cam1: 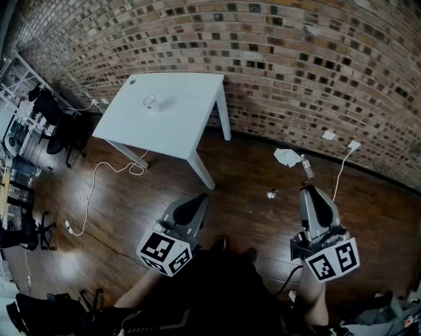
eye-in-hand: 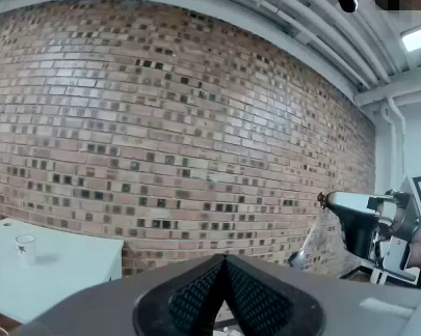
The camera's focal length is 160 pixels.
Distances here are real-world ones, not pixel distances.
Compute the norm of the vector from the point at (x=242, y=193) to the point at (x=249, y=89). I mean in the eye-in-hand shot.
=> About 28.0 inches.
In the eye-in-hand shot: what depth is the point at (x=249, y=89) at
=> The depth is 40.0 inches.
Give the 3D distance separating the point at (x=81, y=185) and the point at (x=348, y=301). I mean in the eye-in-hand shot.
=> It's about 39.3 inches.
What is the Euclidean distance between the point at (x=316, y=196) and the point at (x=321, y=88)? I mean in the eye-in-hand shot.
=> Just about 42.0 inches.
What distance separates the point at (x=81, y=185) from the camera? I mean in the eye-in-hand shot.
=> It's roughly 27.8 inches from the lens.
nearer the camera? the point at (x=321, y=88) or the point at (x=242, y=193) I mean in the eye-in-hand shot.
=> I'd say the point at (x=242, y=193).
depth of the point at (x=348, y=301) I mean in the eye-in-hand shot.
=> Approximately 1.5 inches.
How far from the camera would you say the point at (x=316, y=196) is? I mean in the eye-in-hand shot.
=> Close to 46.5 inches.
